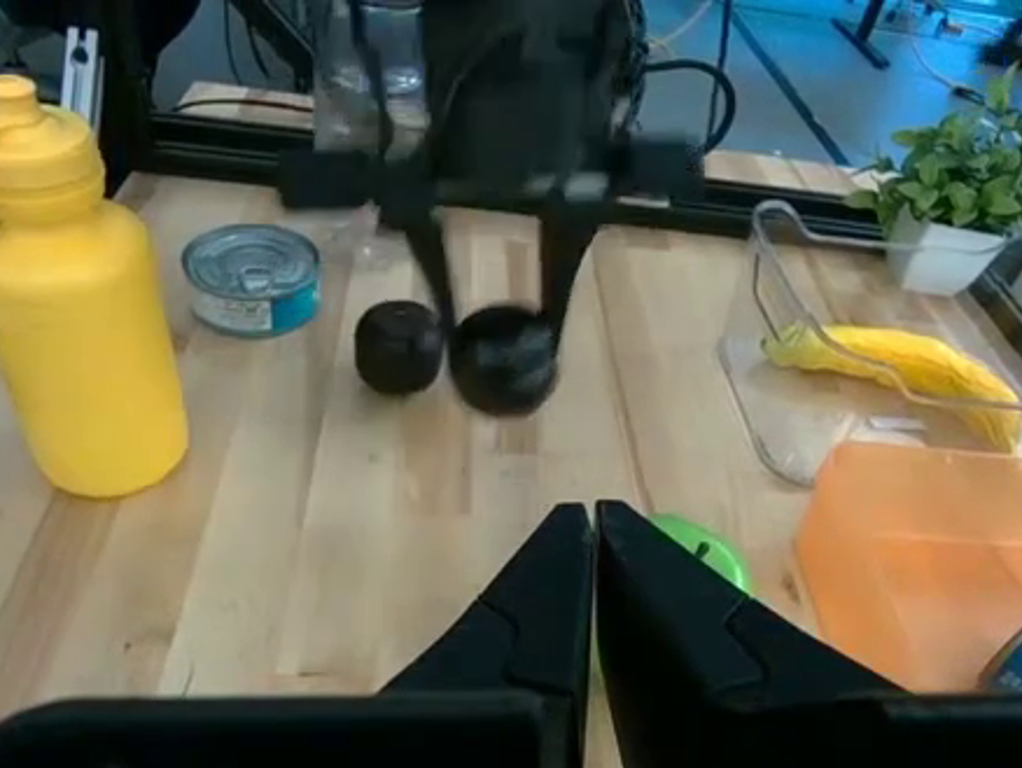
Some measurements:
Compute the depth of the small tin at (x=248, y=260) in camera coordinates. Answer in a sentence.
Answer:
The distance between the lens and the small tin at (x=248, y=260) is 48.8cm.
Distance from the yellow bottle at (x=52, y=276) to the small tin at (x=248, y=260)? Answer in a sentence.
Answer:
distance from the small tin at (x=248, y=260) to the yellow bottle at (x=52, y=276) is roughly 19.8cm
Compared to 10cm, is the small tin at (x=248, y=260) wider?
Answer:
No
